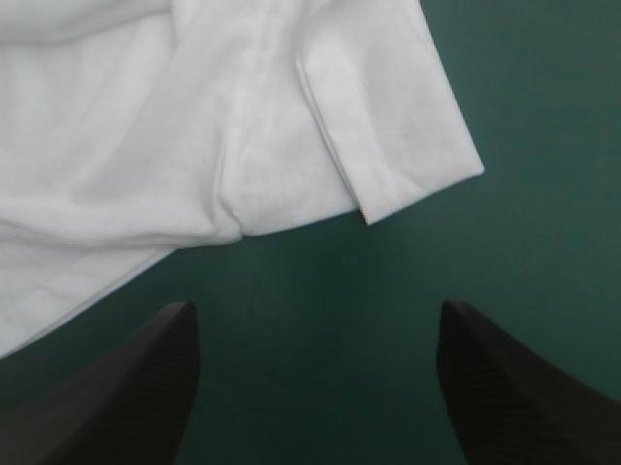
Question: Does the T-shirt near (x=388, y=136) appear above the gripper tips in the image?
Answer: yes

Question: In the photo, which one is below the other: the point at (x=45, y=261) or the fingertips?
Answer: the fingertips

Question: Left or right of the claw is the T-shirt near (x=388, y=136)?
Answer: right

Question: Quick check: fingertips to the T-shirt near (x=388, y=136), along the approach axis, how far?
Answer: about 5.6 in

